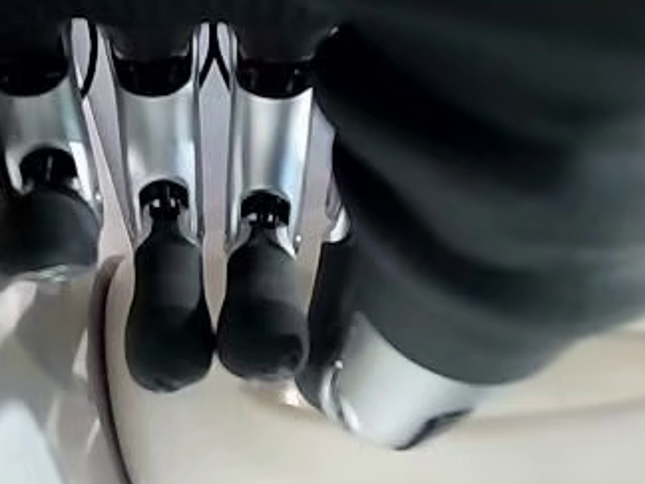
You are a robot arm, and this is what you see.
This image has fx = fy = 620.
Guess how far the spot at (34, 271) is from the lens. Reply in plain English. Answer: Approximately 4.0 inches.
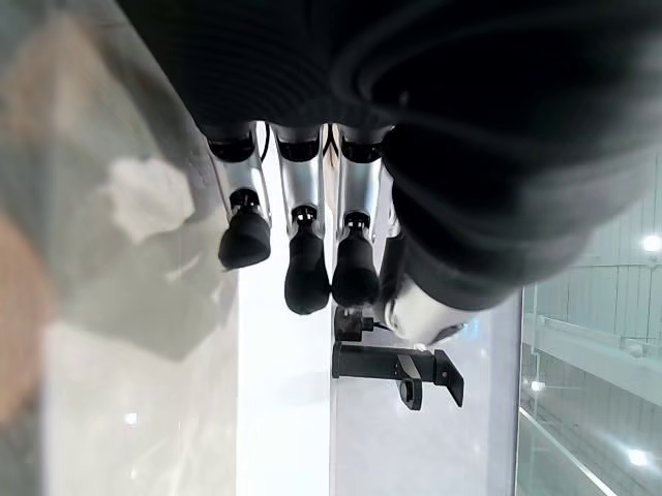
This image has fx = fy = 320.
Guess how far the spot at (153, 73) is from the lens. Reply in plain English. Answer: Approximately 3.7 inches.
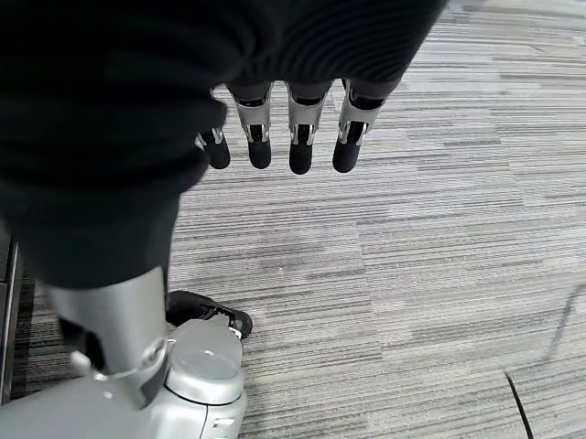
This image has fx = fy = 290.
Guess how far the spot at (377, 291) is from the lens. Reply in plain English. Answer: Approximately 24.2 inches.
